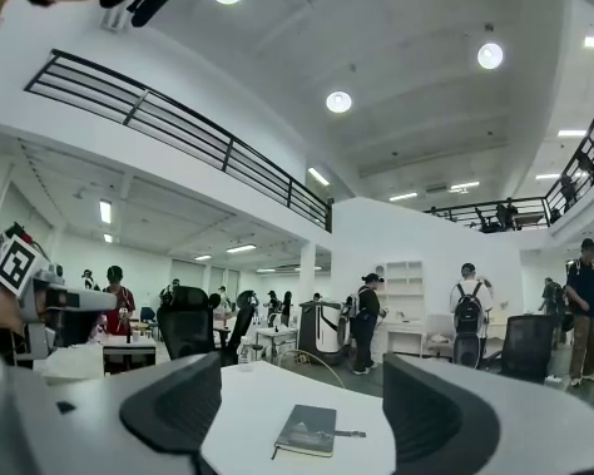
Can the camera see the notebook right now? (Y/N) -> Y.
